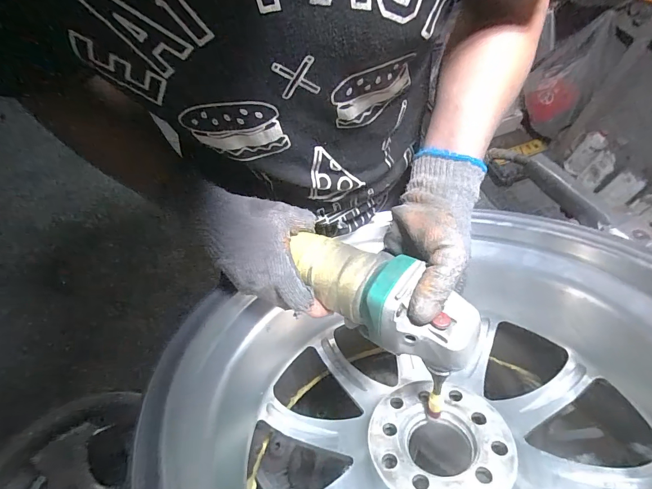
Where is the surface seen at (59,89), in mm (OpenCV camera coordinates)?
(-247, -144, 337)

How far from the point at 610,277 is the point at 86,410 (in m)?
0.93

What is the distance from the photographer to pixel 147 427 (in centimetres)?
27.1

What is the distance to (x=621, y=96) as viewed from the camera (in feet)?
4.01

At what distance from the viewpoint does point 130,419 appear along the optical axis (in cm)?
83.3

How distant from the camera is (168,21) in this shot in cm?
21.6

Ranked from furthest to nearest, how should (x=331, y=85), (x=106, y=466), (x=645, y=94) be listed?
(x=645, y=94), (x=106, y=466), (x=331, y=85)

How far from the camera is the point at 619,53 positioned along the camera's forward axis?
1200 millimetres

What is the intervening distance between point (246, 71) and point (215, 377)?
27.8cm

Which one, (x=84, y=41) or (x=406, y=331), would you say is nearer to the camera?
(x=84, y=41)

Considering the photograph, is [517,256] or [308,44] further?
[517,256]

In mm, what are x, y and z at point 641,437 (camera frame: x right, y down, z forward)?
(394, 241, 454)

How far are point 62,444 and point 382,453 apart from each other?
2.284 feet

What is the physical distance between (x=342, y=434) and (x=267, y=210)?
0.27 meters

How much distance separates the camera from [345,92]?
0.28 m

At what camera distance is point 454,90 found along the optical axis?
356 mm

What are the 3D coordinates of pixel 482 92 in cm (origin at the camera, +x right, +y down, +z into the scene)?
(14.8, -14.4, 34.3)

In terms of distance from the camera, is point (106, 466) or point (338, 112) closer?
point (338, 112)

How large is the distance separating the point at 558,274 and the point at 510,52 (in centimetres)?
24.8

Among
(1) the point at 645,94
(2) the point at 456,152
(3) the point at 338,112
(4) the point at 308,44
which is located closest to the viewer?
(4) the point at 308,44

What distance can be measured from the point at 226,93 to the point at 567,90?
57.40 inches

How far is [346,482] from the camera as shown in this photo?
0.37 metres

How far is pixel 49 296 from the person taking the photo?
4.076ft
